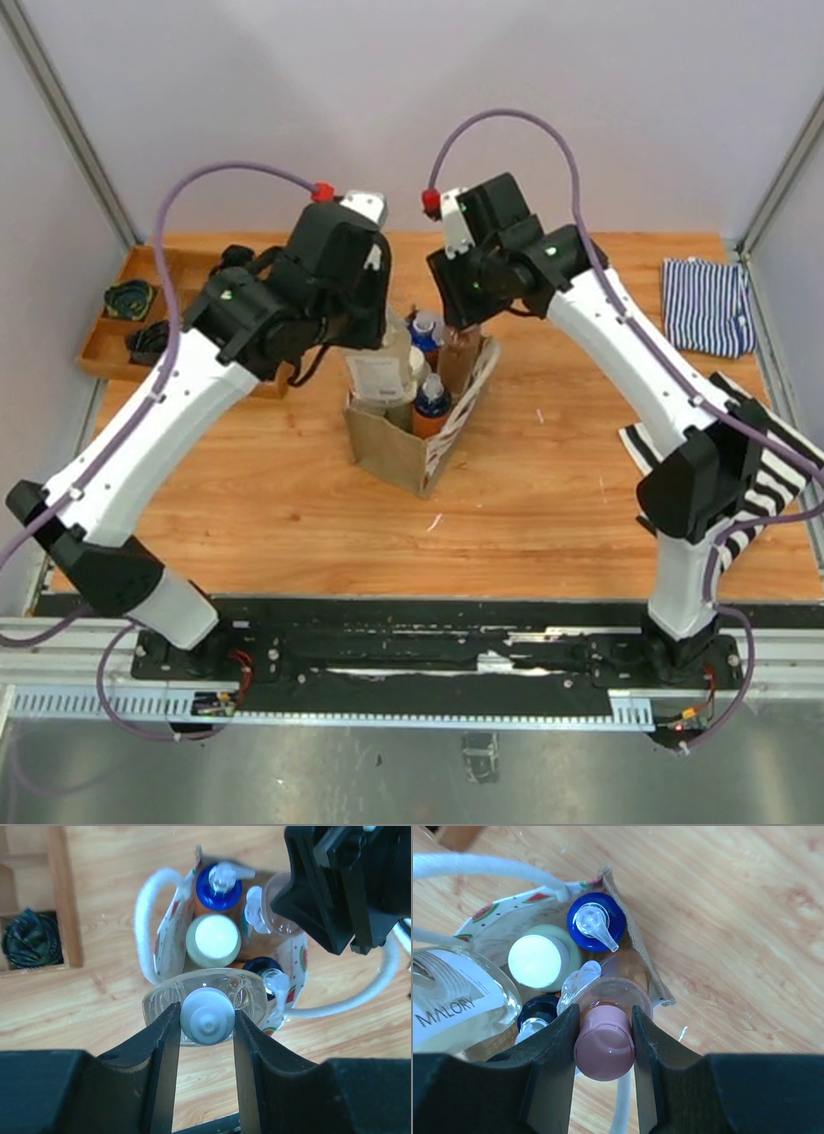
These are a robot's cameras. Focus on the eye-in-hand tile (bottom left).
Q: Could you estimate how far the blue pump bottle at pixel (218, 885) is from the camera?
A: around 10.5 inches
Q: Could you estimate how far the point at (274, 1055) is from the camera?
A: around 3.1 inches
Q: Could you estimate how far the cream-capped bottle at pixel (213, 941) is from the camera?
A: around 10.8 inches
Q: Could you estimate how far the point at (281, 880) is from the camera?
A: around 9.0 inches
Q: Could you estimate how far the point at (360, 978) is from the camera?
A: around 17.9 inches
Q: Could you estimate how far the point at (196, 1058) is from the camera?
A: around 17.3 inches
